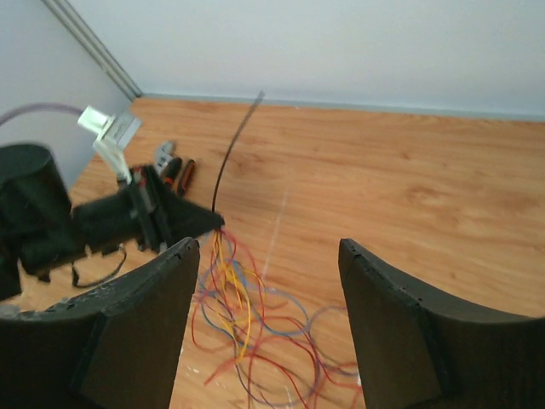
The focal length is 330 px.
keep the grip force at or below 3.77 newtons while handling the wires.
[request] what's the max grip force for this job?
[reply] 3.77 newtons
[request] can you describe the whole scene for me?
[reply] a dark robot arm reaches in from the left over a wooden table, with its tip near a tangle of red, yellow and blue-grey wires. some hand tools lie behind the arm, and a pale wall runs along the back. two dark gripper fingers stick up from the bottom of the view.
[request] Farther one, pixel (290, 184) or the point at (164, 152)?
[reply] The point at (164, 152)
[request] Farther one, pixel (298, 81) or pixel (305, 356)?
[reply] Pixel (298, 81)
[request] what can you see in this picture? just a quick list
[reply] wooden tabletop, colored wires, dark robot arm, hand tools, gripper fingers, pale wall
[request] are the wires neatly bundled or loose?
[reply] they're loose and spread out in a tangle on the table.
